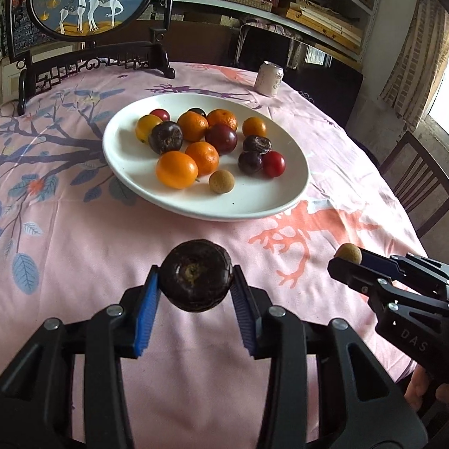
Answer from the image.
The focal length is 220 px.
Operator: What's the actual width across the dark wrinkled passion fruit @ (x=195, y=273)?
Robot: I'd put it at 3.8 centimetres.
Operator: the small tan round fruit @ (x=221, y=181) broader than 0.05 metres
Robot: No.
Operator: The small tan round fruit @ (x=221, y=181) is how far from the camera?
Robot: Depth: 21.3 centimetres.
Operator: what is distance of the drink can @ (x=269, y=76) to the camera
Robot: Roughly 44.3 centimetres.
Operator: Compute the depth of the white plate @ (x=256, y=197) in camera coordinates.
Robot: About 23.0 centimetres.
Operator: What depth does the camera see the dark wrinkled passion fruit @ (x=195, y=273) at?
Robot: Its depth is about 11.0 centimetres.
